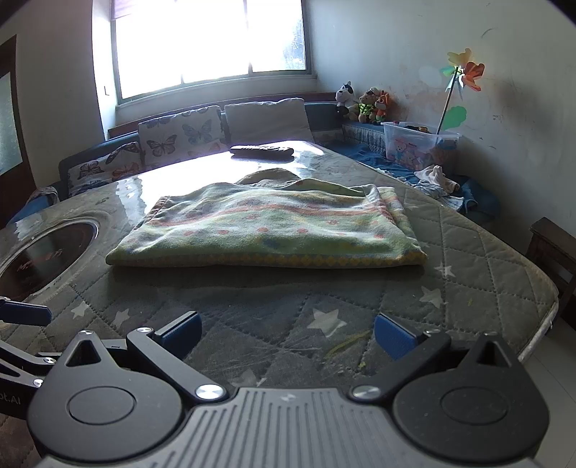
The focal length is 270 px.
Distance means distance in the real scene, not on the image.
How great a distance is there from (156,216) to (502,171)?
149.3 cm

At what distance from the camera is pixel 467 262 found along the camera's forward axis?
0.710 feet

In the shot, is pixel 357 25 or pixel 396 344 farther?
pixel 357 25

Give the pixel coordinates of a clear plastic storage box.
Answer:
(418, 144)

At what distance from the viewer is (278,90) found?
7.951ft

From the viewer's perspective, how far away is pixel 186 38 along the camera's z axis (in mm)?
1928

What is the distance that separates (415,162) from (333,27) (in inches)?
67.68

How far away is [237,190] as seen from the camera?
33.4cm

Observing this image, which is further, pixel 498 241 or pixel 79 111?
pixel 79 111

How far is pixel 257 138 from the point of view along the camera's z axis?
176.6 centimetres

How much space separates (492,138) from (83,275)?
1.617 m

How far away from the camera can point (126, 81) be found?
192.2 cm

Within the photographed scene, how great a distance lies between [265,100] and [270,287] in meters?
2.429

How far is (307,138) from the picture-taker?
6.051 feet

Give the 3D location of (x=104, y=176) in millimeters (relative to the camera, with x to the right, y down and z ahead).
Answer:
(-1265, -506, 1478)

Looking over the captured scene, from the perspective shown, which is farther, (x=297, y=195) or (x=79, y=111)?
(x=79, y=111)

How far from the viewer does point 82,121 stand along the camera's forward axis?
4.669ft

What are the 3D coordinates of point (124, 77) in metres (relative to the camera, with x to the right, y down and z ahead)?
(-1.646, -1.730, 1.892)
